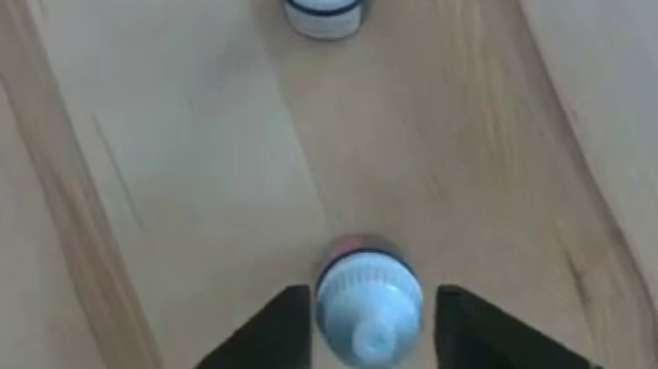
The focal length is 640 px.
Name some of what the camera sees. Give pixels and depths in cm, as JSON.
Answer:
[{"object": "tiny white-capped food coloring bottle", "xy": [368, 310], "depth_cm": 9.7}]

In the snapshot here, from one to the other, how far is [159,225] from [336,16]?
0.059 meters

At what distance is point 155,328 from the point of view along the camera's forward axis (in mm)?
140

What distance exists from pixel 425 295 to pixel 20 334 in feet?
0.295

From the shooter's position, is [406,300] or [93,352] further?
[93,352]

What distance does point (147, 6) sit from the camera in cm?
13.8

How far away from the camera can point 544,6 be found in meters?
0.135

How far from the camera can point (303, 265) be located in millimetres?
138

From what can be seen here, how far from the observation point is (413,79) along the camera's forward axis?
136mm

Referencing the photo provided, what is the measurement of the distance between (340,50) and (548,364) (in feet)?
0.271

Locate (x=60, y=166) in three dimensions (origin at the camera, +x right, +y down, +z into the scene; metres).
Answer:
(-0.058, -0.004, 0.139)

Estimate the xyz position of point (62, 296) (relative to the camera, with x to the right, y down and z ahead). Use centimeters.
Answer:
(-5.9, 2.5, 14.0)

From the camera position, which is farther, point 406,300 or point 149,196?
point 149,196

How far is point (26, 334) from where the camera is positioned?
14.1 centimetres

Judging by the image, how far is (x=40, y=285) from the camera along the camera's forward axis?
14.0cm

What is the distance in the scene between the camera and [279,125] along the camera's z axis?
0.451 ft

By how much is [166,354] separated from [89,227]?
32mm
